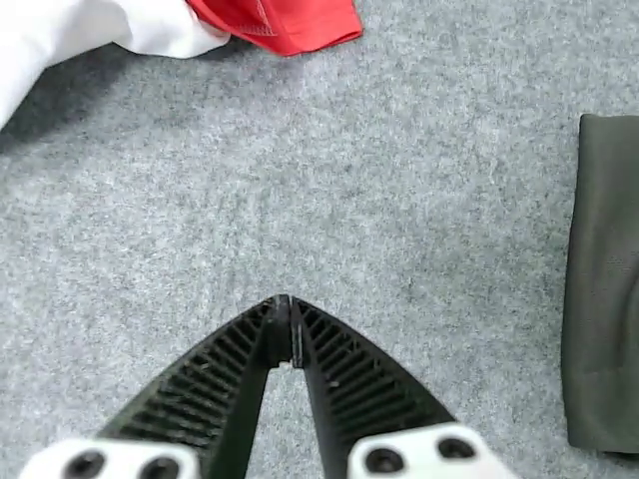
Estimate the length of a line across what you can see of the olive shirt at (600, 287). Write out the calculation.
Real size ≈ 16.0 cm
Edges: (600, 116), (600, 450)
Size in pixels = 450 - 116 = 334 px
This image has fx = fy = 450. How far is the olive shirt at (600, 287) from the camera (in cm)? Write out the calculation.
Distance = focal length · real size / size in pixels = 450 · 16.0 / 334 = 21.6 cm
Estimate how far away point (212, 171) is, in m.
0.24
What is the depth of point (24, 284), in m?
0.25
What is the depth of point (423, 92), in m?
0.24
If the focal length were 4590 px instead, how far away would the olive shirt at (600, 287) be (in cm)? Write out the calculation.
Distance = focal length · real size / size in pixels = 4590 · 16.0 / 334 = 219.9 cm
